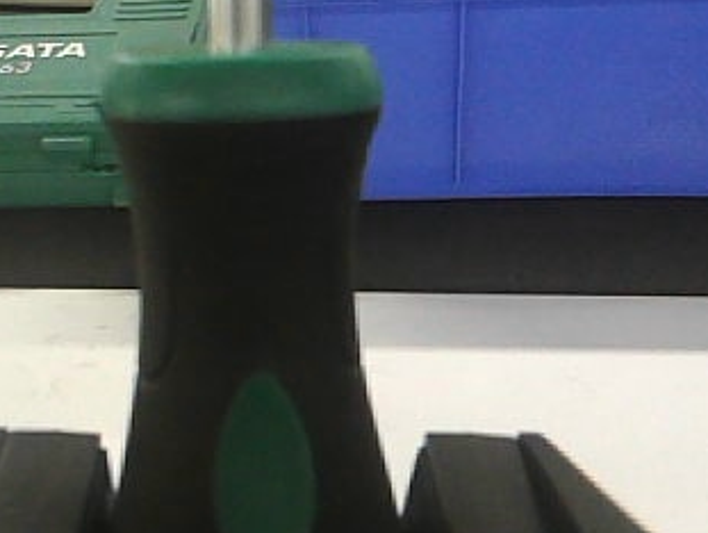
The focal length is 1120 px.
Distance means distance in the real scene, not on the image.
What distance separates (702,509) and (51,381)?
389 millimetres

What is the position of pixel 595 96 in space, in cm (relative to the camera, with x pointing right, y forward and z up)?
(15.6, 74.5, 11.1)

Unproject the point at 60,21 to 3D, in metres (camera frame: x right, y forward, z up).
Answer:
(-0.244, 0.917, 0.204)

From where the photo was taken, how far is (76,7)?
3.740ft

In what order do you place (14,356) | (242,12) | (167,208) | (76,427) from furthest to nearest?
(14,356) → (76,427) → (242,12) → (167,208)

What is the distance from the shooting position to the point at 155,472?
3.93 inches

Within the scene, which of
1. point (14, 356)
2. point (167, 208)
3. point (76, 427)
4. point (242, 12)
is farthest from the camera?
point (14, 356)

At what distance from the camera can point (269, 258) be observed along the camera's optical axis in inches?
3.80

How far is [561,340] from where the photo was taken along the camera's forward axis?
28.88 inches

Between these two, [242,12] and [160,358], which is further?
[242,12]

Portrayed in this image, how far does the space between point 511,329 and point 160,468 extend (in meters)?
0.657

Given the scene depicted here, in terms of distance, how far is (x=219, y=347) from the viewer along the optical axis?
9.7 cm

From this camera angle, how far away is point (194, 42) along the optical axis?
34.80 inches

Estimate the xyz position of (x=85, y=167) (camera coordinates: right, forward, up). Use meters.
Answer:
(-0.190, 0.785, 0.070)

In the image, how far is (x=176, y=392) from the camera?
0.323 ft

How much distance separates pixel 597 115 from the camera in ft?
2.469

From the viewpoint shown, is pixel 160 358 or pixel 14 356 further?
pixel 14 356

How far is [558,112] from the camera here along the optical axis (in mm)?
752

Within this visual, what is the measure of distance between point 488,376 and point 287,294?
618 millimetres

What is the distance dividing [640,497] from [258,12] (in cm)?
32.8

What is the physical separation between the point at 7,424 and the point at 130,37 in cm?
35.8

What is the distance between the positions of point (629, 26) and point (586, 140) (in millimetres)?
84

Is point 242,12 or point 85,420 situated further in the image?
point 85,420
